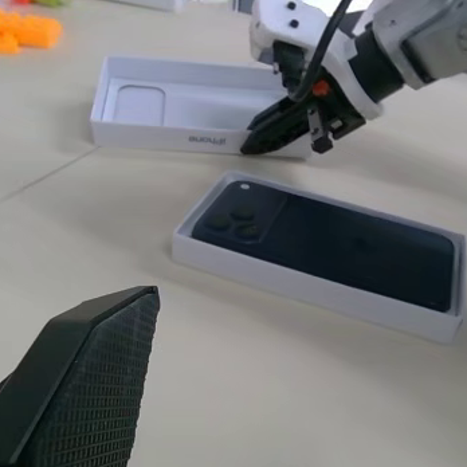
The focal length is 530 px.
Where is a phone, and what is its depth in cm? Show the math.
Location: (251, 227)
Edges: (209, 207), (454, 277)
Span in pixels = √((454 - 209)² + (277 - 207)²) = 255 px
Actual span ≈ 15.4 cm
Distance from the camera = focal length × actual span / span in pixels = 530 × 15.4 / 255 = 32.0 cm
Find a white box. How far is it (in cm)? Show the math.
Location: (432, 325)
Edges: (190, 212), (465, 293)
Span in pixels = √((465 - 190)² + (293 - 212)²) = 287 px
Actual span ≈ 16.6 cm
Distance from the camera = focal length × actual span / span in pixels = 530 × 16.6 / 287 = 30.7 cm
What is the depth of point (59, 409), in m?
0.063
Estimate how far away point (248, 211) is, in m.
0.328
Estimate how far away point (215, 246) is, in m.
0.295
